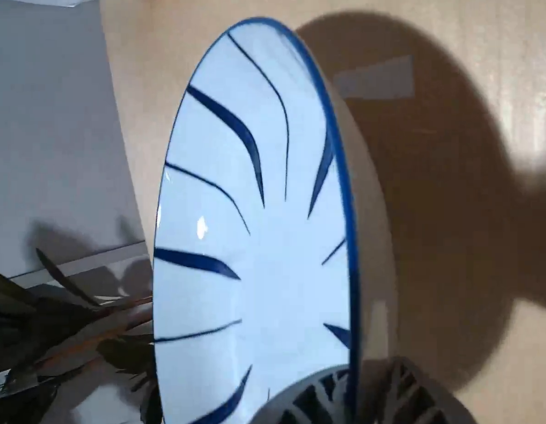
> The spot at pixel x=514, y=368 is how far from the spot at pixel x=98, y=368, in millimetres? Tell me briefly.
distance from the spot at pixel x=98, y=368 to the spot at pixel x=514, y=368 is roughly 1446mm
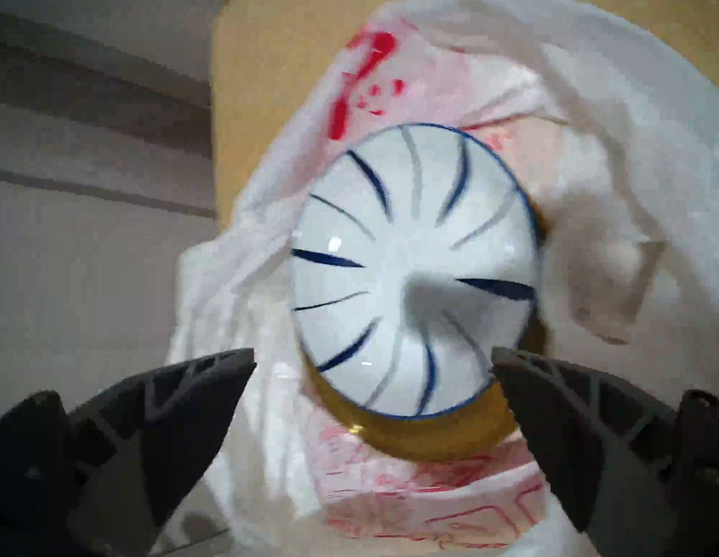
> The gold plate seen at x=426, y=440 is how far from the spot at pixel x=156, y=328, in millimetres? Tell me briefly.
distance from the spot at pixel x=156, y=328 to the gold plate seen at x=426, y=440 is roughly 1262mm
